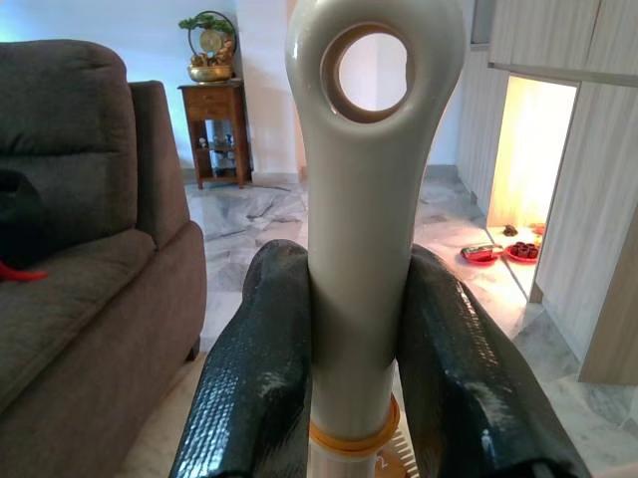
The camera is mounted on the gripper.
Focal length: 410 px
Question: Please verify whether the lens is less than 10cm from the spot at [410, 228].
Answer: yep

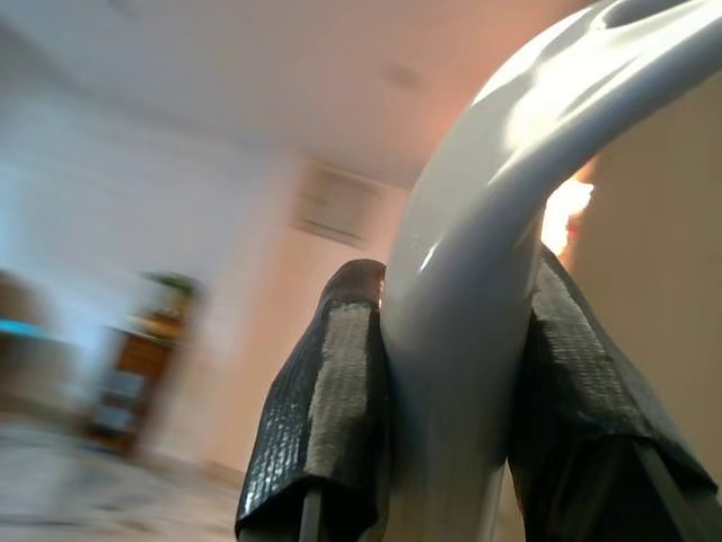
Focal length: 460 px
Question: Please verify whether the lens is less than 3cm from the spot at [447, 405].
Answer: nope

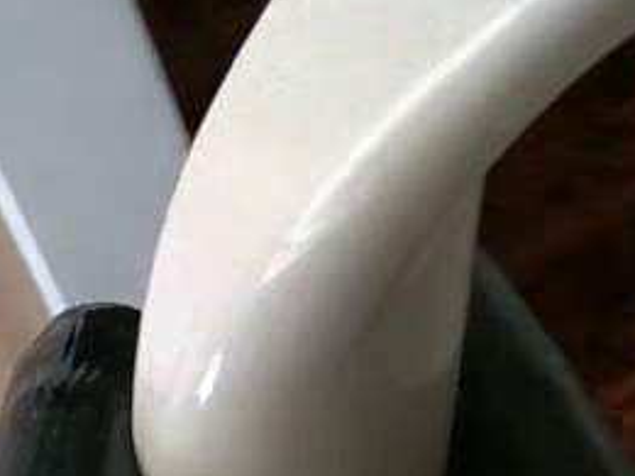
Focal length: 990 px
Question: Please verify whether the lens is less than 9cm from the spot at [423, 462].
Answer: yep

